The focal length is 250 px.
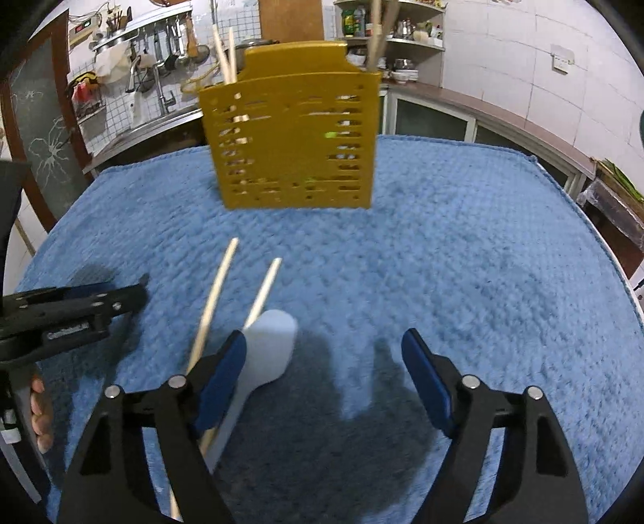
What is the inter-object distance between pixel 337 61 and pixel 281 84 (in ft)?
0.296

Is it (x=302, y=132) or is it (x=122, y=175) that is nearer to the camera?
(x=302, y=132)

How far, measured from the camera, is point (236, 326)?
15.3cm

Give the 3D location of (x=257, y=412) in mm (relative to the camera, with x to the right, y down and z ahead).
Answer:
(-36, 82, 116)

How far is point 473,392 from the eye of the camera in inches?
2.42

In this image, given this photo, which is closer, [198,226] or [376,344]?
[376,344]

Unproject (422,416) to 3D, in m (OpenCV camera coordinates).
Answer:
(0.055, 0.084, 0.110)

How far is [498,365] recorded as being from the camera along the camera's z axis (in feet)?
0.406

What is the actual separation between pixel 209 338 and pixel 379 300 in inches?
4.63

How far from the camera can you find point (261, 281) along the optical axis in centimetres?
17.8

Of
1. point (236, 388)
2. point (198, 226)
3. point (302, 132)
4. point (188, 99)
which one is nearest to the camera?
point (236, 388)

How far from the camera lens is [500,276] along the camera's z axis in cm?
17.3

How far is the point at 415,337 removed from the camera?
102 millimetres

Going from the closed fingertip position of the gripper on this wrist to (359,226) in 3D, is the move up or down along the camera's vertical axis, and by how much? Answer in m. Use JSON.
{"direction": "up", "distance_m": 0.070}

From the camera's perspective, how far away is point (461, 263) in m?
0.185

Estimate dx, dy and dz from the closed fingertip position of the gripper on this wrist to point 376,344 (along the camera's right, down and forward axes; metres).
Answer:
(0.032, 0.012, 0.014)

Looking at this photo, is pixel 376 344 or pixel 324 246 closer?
pixel 376 344

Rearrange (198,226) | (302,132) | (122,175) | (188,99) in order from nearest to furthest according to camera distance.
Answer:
(302,132) → (198,226) → (122,175) → (188,99)

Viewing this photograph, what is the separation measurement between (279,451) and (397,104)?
143.4 cm

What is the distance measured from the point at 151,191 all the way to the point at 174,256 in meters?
0.187

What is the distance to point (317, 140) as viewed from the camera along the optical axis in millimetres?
189

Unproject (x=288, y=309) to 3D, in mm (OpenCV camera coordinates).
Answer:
(-23, 30, 162)

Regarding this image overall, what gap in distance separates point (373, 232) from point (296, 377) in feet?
0.446

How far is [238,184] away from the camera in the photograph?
22.2 centimetres

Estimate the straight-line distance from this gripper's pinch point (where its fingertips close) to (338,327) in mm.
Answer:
25

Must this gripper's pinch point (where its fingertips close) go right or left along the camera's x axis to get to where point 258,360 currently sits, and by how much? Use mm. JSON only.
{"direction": "left", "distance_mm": 39}

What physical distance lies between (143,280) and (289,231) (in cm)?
14.4
